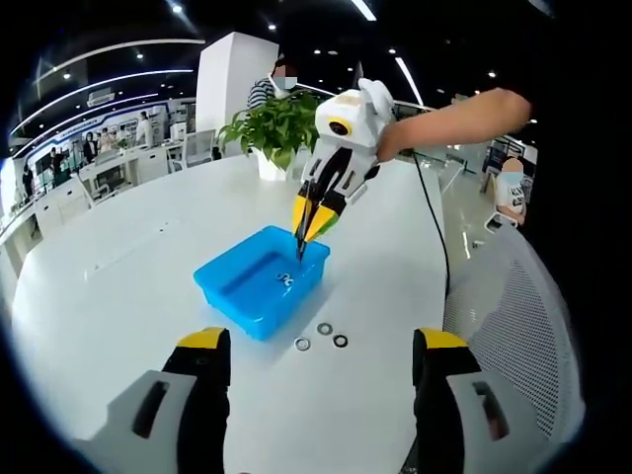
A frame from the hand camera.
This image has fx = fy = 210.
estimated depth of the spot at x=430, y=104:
3.9 meters
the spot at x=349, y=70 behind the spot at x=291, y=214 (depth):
3.1 meters
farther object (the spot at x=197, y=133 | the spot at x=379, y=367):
the spot at x=197, y=133
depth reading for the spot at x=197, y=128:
2.8 meters
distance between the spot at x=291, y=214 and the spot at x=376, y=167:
0.3 meters
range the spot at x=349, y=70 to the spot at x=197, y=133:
3.7 meters
